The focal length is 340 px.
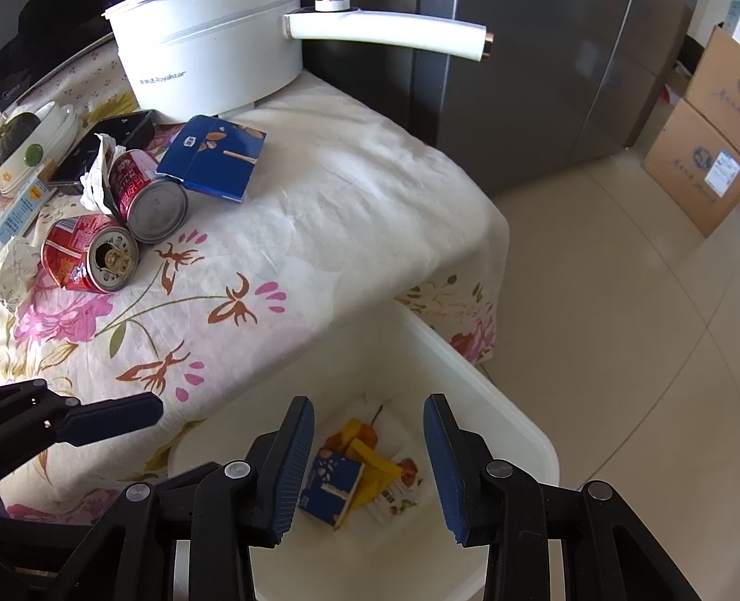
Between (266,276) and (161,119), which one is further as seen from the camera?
(161,119)

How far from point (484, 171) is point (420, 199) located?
38.0 cm

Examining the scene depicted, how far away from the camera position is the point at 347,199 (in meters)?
0.246

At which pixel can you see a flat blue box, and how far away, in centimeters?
(218, 160), 22.6 centimeters

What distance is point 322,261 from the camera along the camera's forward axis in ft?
0.717

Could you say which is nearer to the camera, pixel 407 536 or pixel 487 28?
pixel 487 28

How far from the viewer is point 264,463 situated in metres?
0.068

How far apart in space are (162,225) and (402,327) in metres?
0.205

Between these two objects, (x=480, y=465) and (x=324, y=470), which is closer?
(x=480, y=465)

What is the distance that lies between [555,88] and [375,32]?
1.239 feet

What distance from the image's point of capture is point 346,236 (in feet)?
0.749

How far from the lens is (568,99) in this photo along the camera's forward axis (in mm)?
477

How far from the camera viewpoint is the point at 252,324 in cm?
19.7

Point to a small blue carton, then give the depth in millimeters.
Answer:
(331,486), 390 millimeters

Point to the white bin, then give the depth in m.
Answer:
(509, 407), 0.228 m

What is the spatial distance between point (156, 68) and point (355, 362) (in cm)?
38.2

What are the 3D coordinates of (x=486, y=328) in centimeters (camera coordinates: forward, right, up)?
(40.8, 14.1, -2.1)

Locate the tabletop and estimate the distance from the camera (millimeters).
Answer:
(347,194), 248 millimeters

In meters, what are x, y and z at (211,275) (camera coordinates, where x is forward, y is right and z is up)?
(0.214, -0.108, 0.024)

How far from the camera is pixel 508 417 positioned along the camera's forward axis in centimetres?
22.6

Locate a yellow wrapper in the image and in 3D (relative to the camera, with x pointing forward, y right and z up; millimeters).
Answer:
(375, 467), at (411, 4, -201)

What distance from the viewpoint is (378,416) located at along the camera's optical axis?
46.4 centimetres
